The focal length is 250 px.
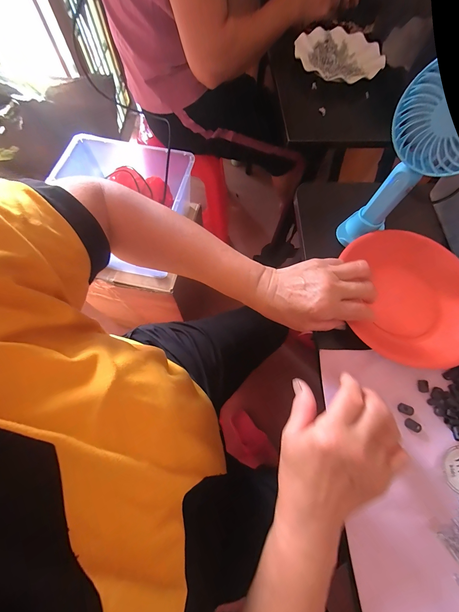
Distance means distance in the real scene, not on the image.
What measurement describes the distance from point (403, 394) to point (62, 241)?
0.404 m

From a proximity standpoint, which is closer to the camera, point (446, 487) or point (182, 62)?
point (446, 487)

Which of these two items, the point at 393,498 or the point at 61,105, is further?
the point at 61,105

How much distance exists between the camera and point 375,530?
260 mm

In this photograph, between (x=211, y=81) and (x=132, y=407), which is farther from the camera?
(x=211, y=81)

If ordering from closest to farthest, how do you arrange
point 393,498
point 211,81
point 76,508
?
point 76,508 < point 393,498 < point 211,81

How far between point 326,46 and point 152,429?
800 millimetres

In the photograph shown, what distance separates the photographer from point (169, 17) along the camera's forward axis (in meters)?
0.513

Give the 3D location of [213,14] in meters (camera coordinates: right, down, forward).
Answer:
(-0.028, -0.514, 0.440)

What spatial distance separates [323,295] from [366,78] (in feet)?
1.741

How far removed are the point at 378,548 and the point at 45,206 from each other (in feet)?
1.500

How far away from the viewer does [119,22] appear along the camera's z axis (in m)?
0.535

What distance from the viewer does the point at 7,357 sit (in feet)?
0.468

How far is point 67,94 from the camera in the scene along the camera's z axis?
2.689ft

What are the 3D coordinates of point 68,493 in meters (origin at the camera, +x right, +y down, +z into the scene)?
(-0.089, 0.103, 0.138)

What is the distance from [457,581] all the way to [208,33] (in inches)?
33.21

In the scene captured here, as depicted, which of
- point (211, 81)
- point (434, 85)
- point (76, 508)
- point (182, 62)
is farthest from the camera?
point (182, 62)

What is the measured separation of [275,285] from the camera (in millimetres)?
296

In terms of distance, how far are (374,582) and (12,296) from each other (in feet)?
1.328

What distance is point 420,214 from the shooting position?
0.435m

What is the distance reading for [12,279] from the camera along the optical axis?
0.163 m

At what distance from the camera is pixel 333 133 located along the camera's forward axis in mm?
575

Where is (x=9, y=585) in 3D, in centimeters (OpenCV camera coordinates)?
(-9.6, 12.2, 10.9)
